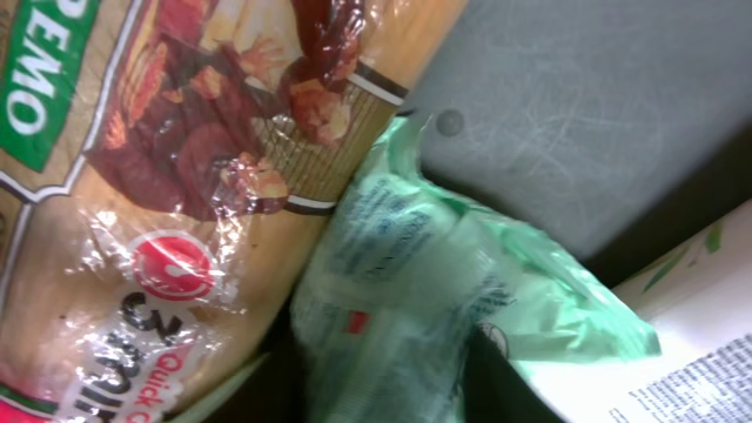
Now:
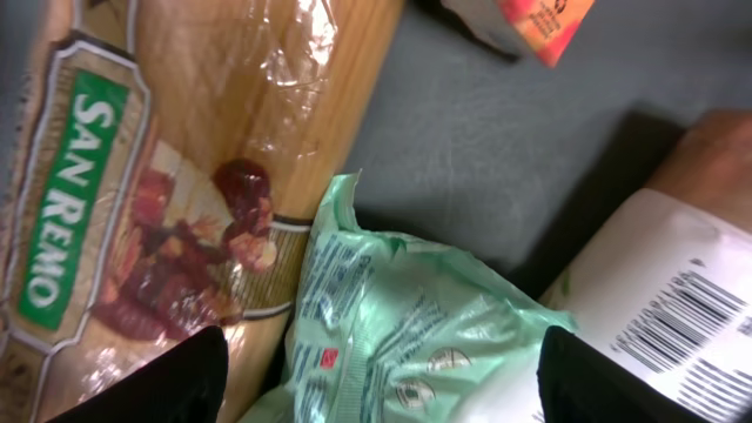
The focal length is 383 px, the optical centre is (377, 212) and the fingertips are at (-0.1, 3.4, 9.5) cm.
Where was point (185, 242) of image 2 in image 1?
[227, 78]
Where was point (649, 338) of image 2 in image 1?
out of view
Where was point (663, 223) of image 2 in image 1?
out of view
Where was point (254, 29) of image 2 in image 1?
out of view
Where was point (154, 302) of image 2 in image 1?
[174, 157]
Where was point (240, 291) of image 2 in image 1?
[290, 165]
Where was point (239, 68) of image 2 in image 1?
out of view
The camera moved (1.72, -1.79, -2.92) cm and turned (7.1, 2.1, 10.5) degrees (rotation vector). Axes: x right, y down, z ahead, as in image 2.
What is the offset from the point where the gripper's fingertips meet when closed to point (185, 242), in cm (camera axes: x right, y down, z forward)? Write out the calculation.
In image 1: (227, 78)
Lens distortion: small
Corrected for the turn = (227, 78) rotated by (-7.1, -2.1, -10.5) degrees = (198, 157)
Shift in y = 157 - 242 = -85 px
Pixels from centre = 157 - 212 = -55 px
Depth = (focal length · move down - pixels from centre · move ahead) / shift = (383 · (-1.79) - (-55) · (-2.92)) / (-85) = (-685.57 - 160.6) / (-85) = -846.17 / (-85) = 10.0 cm
Right of the camera = (x - centre x) · depth / focal length = (185 - 377) · 10.0 / 383 = -5.0 cm
Down from the camera = (y - centre y) · depth / focal length = (242 - 212) · 10.0 / 383 = 0.8 cm
From the fingertips = (right, down, depth) - fingertips = (-5.0, 0.8, 10.0) - (-0.1, 3.4, 9.5) = (-4.9, -2.6, 0.5) cm
Between the fingers? no
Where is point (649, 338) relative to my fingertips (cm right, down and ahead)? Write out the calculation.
In image 1: out of view, so can't triangulate
Estimated depth ≈ 9.7 cm
Right of the camera = (x - centre x) · depth / focal length = (649 - 377) · 9.7 / 383 = 6.9 cm
Down from the camera = (y - centre y) · depth / focal length = (338 - 212) · 9.7 / 383 = 3.2 cm
From the fingertips = (right, down, depth) - fingertips = (6.9, 3.2, 9.7) - (-0.1, 3.4, 9.5) = (7.0, -0.2, 0.2) cm
Between the fingers? no
